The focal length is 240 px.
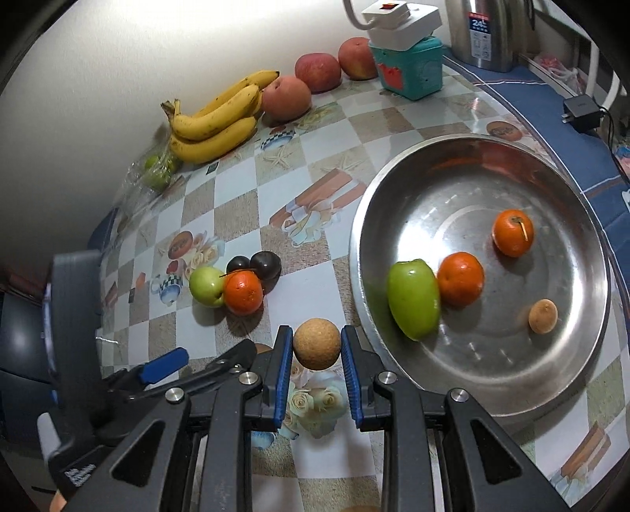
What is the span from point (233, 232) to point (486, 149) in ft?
0.914

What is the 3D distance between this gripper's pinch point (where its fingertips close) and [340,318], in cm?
6.1

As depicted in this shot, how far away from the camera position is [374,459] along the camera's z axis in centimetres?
13.7

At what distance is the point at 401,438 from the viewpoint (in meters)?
0.050

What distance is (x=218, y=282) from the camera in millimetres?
209

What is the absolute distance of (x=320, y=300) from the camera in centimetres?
19.8

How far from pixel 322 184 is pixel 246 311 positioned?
0.478 ft

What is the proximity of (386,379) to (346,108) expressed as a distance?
323 millimetres

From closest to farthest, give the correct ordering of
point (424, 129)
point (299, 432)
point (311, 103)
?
point (299, 432) < point (424, 129) < point (311, 103)

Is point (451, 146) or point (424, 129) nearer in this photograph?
point (451, 146)

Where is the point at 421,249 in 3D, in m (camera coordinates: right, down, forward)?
(0.087, -0.017, 0.181)

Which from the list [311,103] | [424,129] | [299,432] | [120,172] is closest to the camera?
[299,432]

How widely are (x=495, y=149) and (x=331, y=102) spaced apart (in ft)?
0.773

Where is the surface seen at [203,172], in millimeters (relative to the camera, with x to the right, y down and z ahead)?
(-175, -157, 332)

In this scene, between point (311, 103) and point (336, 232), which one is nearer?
point (336, 232)

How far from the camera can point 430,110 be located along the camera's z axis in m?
0.226

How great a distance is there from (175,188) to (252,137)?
164mm

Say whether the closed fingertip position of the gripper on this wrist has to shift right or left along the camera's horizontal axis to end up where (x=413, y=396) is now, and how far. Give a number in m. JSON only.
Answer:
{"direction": "right", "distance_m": 0.031}

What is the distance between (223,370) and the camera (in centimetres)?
12.4

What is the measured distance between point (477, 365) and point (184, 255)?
33.6 cm

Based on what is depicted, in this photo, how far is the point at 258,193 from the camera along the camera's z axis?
10.55 inches

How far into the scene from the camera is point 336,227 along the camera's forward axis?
0.707ft

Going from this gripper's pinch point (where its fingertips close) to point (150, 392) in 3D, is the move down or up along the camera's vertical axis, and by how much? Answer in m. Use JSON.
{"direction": "down", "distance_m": 0.030}

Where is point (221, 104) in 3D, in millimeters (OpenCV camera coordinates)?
(-149, -267, 299)

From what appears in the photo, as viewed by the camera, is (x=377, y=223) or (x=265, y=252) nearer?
(x=377, y=223)

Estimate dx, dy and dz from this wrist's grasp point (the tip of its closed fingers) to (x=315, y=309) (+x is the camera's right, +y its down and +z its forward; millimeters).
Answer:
(0, -5, 68)

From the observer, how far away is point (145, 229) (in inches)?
13.64
